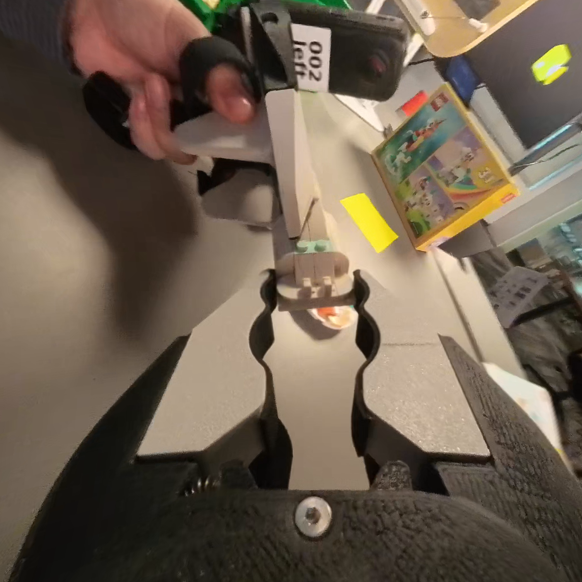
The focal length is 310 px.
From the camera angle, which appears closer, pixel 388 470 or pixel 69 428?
pixel 388 470

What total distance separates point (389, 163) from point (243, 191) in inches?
15.25

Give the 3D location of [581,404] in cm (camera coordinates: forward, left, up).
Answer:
(204.5, -211.2, -82.6)

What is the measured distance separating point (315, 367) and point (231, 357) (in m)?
0.14

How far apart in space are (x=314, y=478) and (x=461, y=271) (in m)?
0.50

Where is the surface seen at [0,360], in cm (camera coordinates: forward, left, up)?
(12.6, 10.7, -2.6)

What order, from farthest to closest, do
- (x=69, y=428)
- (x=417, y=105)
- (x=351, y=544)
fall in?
(x=417, y=105) → (x=69, y=428) → (x=351, y=544)

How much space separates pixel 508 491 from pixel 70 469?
0.272 ft

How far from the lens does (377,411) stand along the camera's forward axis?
69 millimetres

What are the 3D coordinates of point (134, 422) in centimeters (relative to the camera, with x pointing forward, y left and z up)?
(7.2, 3.4, -3.0)

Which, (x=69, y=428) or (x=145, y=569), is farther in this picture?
(x=69, y=428)

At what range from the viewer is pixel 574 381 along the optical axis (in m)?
2.10

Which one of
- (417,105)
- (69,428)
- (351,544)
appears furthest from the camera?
(417,105)

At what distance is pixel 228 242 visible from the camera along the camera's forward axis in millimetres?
227

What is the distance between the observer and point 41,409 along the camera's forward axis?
12.5 centimetres

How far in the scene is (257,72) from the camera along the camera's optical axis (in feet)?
0.48

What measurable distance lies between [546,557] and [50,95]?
0.28 m

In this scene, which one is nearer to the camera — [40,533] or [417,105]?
[40,533]

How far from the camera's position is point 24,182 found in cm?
16.3

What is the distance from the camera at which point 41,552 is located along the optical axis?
2.05 inches

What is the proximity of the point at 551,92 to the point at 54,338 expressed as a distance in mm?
2370

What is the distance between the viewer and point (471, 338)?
423 millimetres

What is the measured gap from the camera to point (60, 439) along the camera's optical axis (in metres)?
0.12
